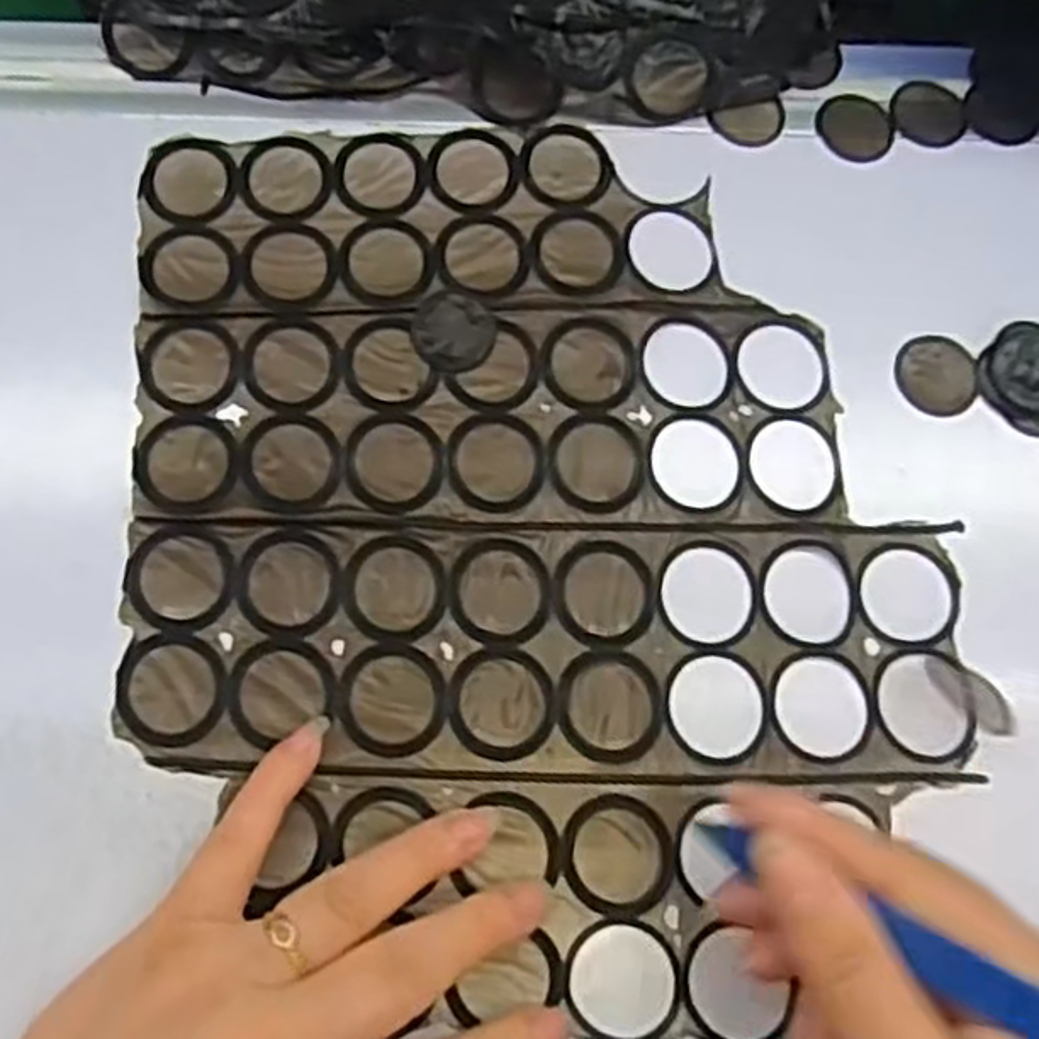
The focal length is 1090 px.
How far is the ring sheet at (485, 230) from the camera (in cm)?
37.9
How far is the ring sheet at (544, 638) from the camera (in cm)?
33.7
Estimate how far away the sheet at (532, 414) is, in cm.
35.8
